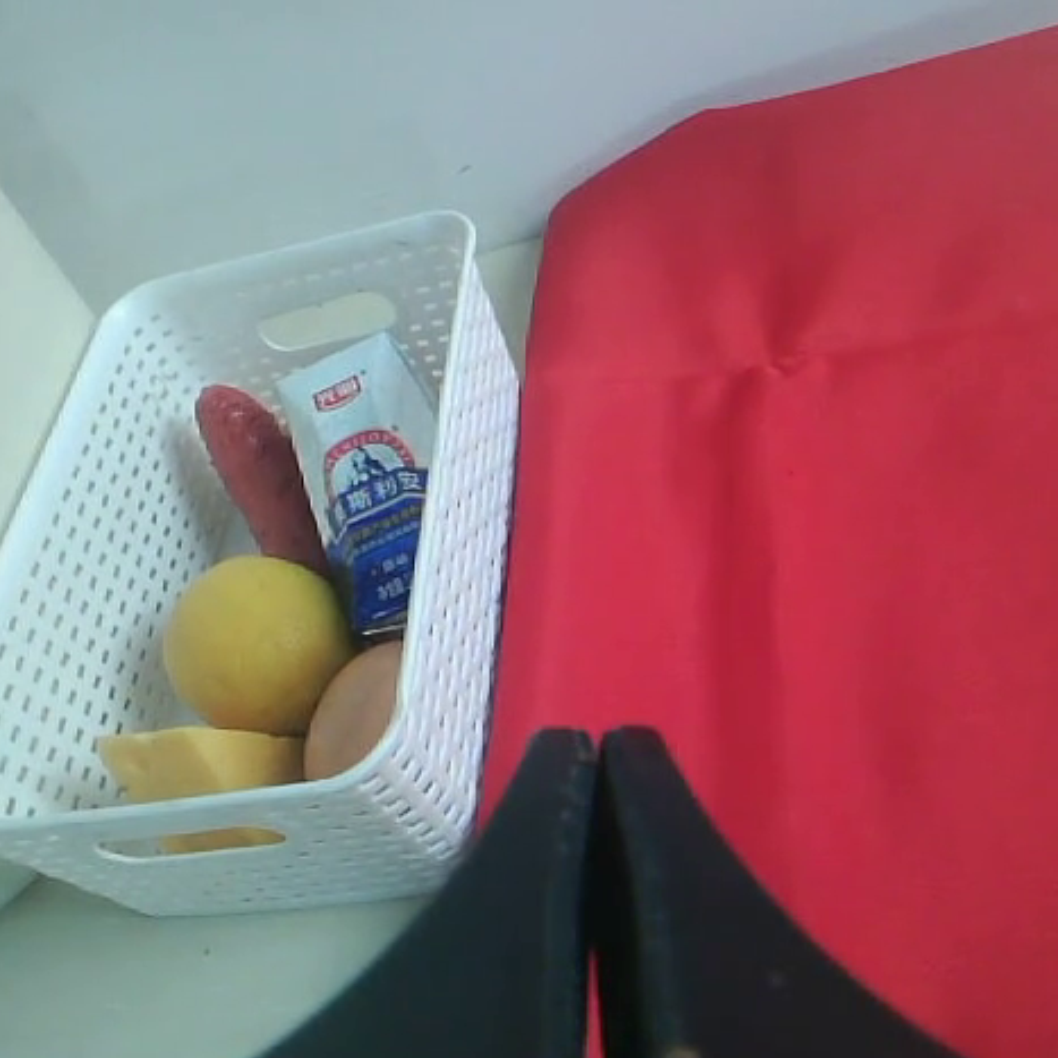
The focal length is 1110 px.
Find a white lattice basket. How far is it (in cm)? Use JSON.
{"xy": [123, 515], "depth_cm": 38.5}
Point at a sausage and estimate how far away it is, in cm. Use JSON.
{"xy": [248, 447], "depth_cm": 39.6}
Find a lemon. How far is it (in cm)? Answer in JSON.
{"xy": [259, 640], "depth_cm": 33.8}
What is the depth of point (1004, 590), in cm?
32.1
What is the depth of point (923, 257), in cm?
40.0
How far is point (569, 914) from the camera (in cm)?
8.1
